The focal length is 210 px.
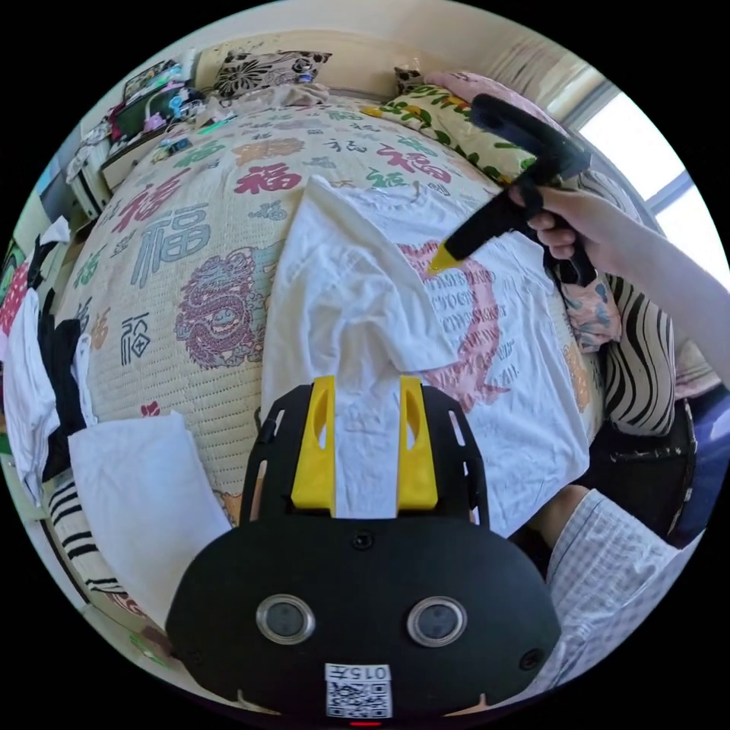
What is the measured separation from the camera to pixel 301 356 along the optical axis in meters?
0.272

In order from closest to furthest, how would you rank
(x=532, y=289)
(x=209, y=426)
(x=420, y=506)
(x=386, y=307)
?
(x=420, y=506) → (x=209, y=426) → (x=386, y=307) → (x=532, y=289)

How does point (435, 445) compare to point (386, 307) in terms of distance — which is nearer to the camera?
point (435, 445)

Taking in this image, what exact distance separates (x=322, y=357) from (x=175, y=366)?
0.215 m

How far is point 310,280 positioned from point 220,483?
309 millimetres

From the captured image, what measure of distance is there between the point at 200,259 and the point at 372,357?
0.338m

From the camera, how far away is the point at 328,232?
0.326 m

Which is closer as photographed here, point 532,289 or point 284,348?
point 284,348

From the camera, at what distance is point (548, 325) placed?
446 mm

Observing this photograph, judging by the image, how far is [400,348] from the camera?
311 millimetres

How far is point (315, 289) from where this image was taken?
29.5 cm

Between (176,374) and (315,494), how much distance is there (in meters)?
0.298

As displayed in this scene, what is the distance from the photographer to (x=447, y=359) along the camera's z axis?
0.330 m

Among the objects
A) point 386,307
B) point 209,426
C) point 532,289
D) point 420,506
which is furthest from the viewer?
point 532,289

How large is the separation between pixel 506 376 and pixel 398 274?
0.902ft

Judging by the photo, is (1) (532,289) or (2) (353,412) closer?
(2) (353,412)

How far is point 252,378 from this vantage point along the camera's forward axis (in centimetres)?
25.3

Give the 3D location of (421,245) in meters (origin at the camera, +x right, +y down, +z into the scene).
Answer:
(0.104, -0.248, 0.367)

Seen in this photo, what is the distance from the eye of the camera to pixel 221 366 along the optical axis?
0.245 metres

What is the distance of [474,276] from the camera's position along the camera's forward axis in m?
0.388

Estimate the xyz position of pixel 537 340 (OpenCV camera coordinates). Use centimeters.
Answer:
(39.9, -7.9, 40.9)

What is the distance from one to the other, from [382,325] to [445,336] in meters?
0.112

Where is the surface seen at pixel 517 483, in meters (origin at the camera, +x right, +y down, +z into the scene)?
(0.293, 0.215, 0.328)
